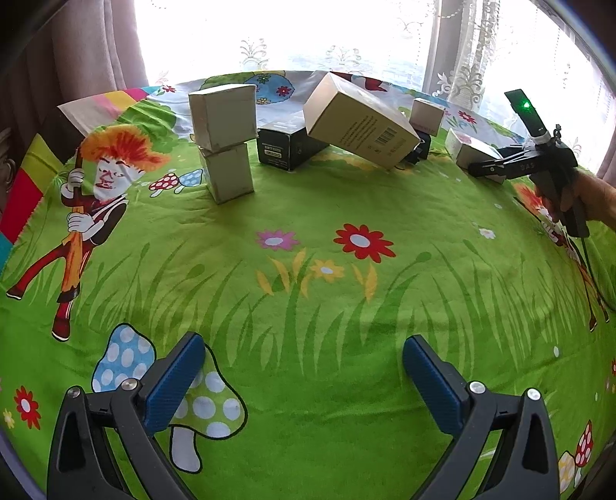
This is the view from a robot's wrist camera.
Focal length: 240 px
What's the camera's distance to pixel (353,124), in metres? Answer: 0.167 metres
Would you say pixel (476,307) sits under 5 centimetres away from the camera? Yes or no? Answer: no
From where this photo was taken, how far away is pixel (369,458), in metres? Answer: 0.078 metres
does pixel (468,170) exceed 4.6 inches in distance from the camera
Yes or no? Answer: yes
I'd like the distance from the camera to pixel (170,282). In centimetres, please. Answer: 13.4 centimetres
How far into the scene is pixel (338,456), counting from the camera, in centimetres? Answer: 7.9 centimetres
